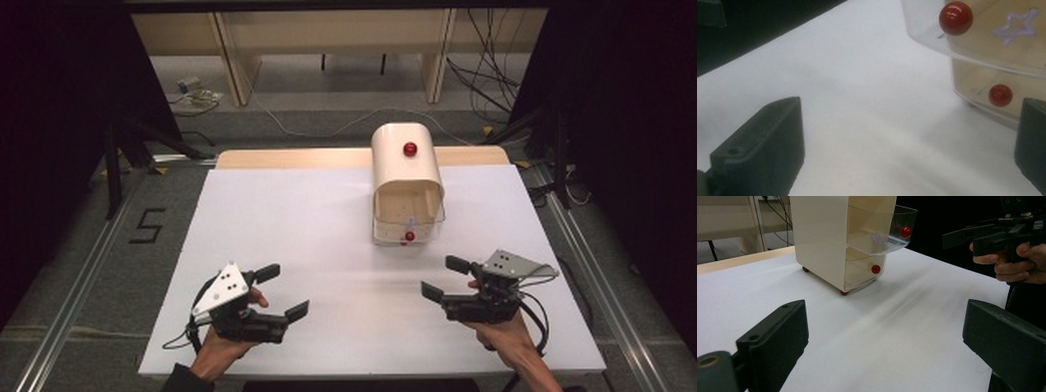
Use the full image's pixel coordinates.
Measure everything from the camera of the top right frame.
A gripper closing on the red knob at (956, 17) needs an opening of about 1.7cm.
